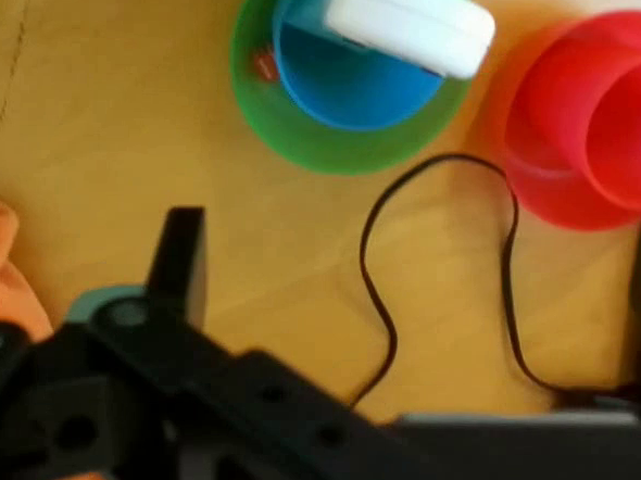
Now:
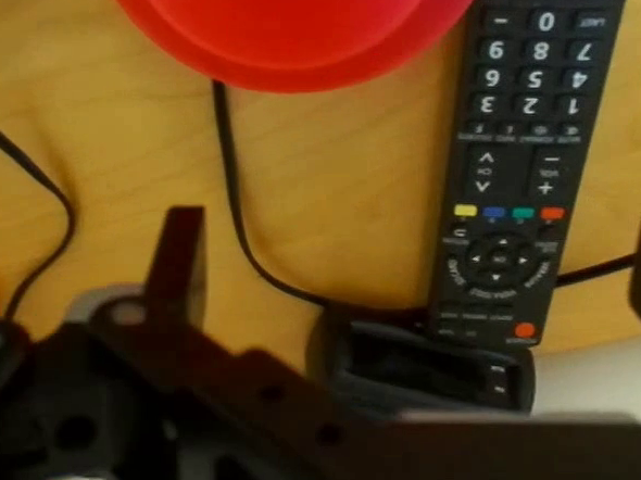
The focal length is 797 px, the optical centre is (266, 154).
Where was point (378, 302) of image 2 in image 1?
[594, 388]
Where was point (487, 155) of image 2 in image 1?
out of view
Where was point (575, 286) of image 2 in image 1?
out of view
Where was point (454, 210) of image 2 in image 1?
out of view
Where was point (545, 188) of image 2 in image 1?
out of view
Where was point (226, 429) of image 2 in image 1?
on the gripper
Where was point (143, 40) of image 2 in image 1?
[461, 213]
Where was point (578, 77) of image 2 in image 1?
out of view
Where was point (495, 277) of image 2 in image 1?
out of view
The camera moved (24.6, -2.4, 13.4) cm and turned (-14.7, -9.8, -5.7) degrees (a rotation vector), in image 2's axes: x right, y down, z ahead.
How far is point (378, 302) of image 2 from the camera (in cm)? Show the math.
In image 1: (594, 388)
Lens distortion: small
Without the rotation = (594, 388) rotated by (14.7, 9.8, 5.7) degrees = (730, 227)
Disparity in x = 730 - 378 = 352 px
Pixels from centre = 730 - 266 = 464 px
Depth = (focal length × move right - pixels from centre × move ahead) / disparity = (797 × 24.6 - 464 × 13.4) / 352 = (19606.2 - 6217.6) / 352 = 13388.6 / 352 = 38.0 cm
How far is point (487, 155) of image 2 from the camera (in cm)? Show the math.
In image 1: out of view, so can't triangulate
Depth ≈ 30.2 cm
